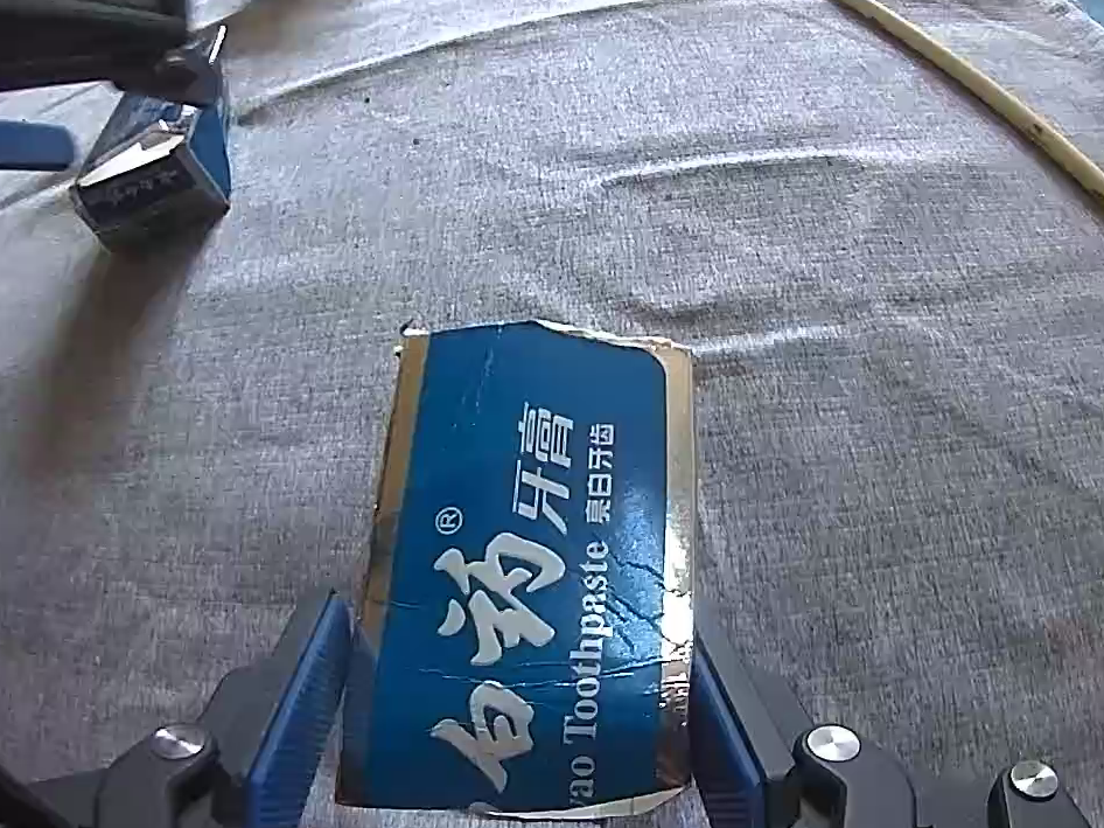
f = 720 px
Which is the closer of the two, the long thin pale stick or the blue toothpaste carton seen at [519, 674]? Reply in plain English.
The blue toothpaste carton is closer to the camera.
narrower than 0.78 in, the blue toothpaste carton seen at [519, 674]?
nope
